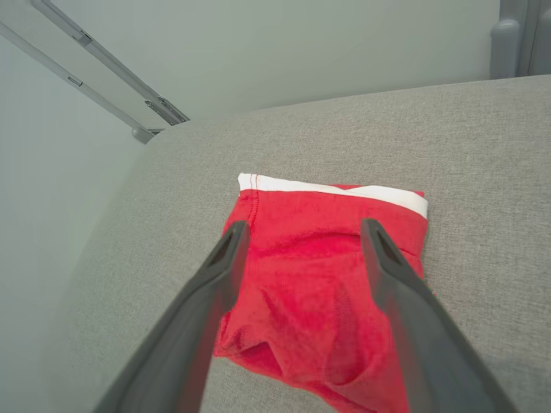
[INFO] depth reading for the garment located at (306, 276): 18.9 centimeters
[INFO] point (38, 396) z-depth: 41.1 centimeters
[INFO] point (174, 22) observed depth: 67.4 centimeters
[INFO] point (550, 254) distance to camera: 16.6 centimeters
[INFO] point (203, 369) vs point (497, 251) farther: point (497, 251)
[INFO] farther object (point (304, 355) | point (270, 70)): point (270, 70)
